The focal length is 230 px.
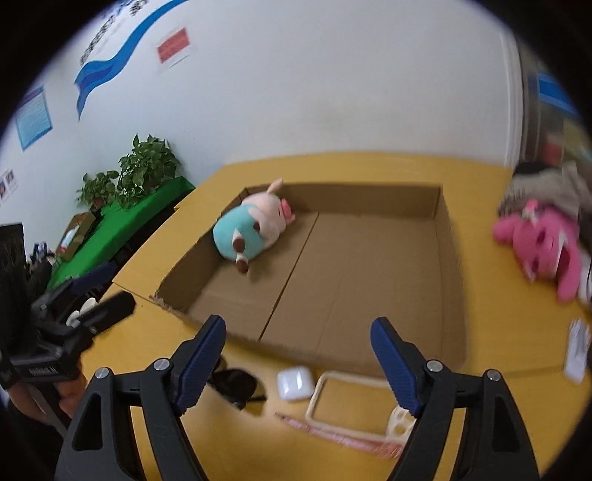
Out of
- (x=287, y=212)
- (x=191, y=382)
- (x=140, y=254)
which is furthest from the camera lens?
(x=140, y=254)

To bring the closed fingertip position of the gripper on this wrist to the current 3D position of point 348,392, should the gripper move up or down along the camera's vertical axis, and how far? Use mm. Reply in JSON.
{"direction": "down", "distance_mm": 133}

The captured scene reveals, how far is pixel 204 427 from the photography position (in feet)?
0.741

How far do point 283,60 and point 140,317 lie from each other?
3.079 feet

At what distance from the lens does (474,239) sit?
362 mm

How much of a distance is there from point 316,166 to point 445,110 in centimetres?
53.4

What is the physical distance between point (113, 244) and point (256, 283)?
92.0cm

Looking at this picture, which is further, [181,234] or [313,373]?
[181,234]

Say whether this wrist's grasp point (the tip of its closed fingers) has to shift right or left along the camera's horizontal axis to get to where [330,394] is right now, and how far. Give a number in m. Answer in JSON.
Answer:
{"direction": "right", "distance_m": 0.040}

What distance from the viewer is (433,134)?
0.641 metres

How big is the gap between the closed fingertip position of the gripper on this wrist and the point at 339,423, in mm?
188

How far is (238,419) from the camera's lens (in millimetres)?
234

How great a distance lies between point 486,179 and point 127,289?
3.684ft

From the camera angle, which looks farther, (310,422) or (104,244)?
(104,244)

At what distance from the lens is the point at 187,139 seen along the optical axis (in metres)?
0.997

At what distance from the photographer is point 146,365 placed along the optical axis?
0.312 meters

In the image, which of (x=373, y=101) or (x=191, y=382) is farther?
(x=373, y=101)

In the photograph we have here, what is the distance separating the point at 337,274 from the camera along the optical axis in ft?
1.241

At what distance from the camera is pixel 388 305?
0.314 meters

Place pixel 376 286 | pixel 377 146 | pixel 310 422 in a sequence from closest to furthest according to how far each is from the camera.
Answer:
pixel 310 422
pixel 376 286
pixel 377 146

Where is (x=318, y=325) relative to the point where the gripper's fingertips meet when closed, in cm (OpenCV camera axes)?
(3.0, 6.6, 18.9)

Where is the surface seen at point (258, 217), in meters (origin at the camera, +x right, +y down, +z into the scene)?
(-0.070, -0.068, 0.411)

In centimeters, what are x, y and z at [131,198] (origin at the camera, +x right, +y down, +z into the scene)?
(-97.0, -32.5, 104.3)

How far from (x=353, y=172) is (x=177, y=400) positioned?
71.8 centimetres

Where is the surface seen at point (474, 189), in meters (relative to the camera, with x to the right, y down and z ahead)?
(0.508, -0.184, 0.484)

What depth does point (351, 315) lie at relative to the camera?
318 millimetres

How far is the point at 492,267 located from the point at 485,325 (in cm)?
13.1
